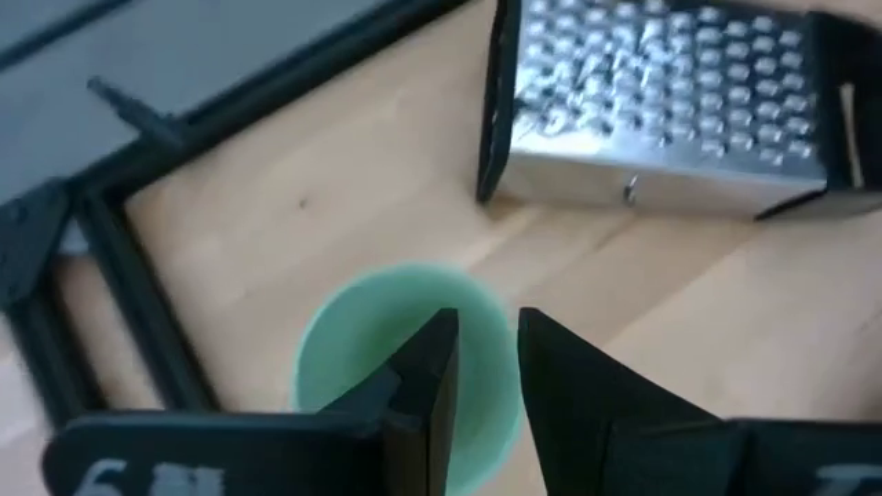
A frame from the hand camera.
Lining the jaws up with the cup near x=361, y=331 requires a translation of 43 mm left and 32 mm down.
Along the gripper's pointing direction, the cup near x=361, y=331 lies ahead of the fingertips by 55 mm.
